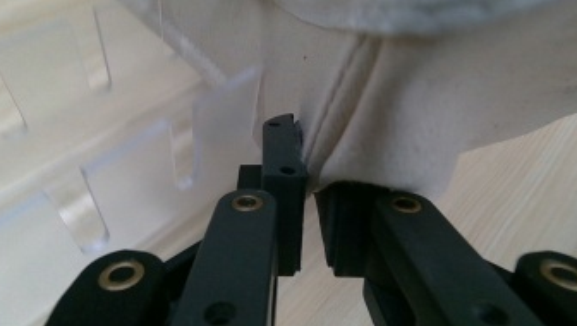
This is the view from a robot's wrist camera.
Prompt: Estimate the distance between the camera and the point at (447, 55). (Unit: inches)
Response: 2.8 inches

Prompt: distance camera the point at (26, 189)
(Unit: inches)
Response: 6.4 inches

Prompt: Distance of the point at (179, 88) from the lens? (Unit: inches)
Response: 7.9 inches

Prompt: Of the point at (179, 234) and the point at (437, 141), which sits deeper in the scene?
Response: the point at (179, 234)

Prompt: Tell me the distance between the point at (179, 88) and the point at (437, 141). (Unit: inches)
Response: 6.0 inches

